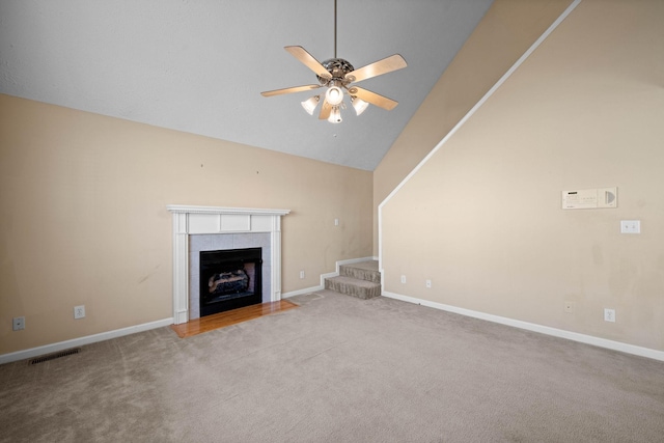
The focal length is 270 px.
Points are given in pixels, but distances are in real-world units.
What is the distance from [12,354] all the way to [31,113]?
236cm

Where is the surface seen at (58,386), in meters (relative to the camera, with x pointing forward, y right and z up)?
(2.18, -2.23, -1.35)

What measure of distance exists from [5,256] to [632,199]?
615cm

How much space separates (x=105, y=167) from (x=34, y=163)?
21.3 inches

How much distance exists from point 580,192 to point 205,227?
4593 millimetres

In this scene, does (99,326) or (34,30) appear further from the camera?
(99,326)

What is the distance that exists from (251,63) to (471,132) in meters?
3.01

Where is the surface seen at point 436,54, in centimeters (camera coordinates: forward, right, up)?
(447, 175, 280)

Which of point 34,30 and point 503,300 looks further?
point 503,300

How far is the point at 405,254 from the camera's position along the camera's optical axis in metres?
4.53

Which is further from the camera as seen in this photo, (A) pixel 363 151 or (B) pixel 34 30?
(A) pixel 363 151

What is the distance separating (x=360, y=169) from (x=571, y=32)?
3.83 m

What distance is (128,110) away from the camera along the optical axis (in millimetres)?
3076

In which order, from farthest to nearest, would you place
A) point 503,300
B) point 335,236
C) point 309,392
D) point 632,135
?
1. point 335,236
2. point 503,300
3. point 632,135
4. point 309,392

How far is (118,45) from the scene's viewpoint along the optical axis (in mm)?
2533

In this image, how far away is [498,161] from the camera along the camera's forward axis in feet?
11.5

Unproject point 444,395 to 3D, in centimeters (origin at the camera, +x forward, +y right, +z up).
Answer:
(204, 86, -133)

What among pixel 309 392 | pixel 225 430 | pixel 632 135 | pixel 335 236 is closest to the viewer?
pixel 225 430

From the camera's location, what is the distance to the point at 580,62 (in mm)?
2969

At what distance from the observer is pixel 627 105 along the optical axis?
2707mm

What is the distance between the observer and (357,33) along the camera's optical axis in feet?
11.3

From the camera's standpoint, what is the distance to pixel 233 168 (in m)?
4.05

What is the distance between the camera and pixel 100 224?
3.01 meters
